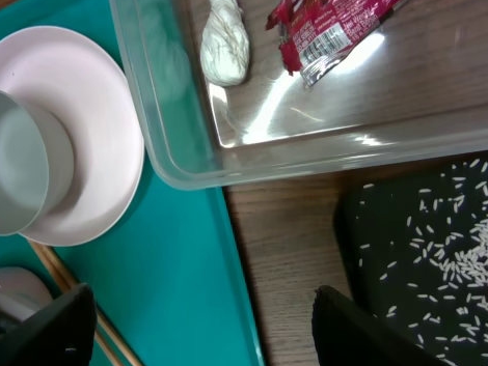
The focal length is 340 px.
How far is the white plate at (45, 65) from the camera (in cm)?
28.7
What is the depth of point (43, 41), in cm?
28.6
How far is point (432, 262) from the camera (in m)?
0.233
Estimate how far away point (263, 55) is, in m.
0.246
